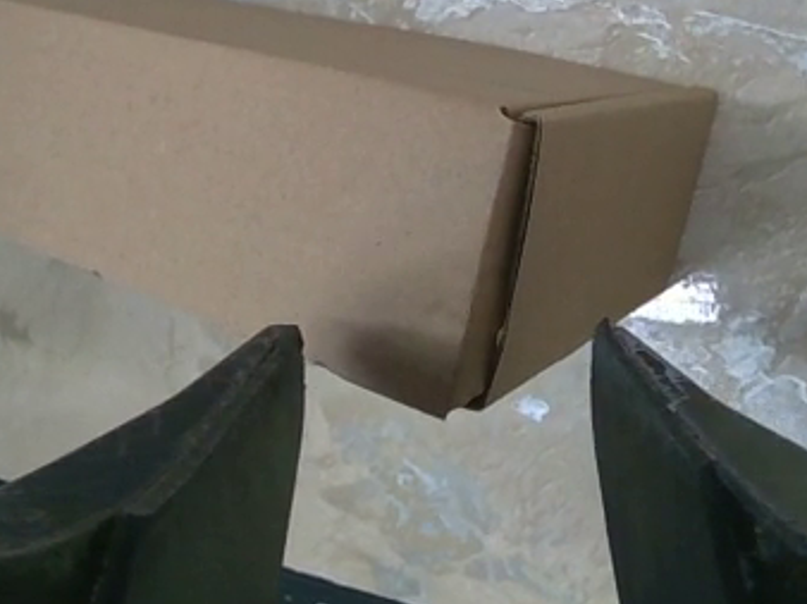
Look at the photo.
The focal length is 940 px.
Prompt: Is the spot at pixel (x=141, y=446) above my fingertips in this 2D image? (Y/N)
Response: N

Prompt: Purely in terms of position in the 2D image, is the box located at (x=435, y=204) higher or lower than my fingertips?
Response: higher

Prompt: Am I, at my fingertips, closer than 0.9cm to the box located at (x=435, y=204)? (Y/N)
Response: N

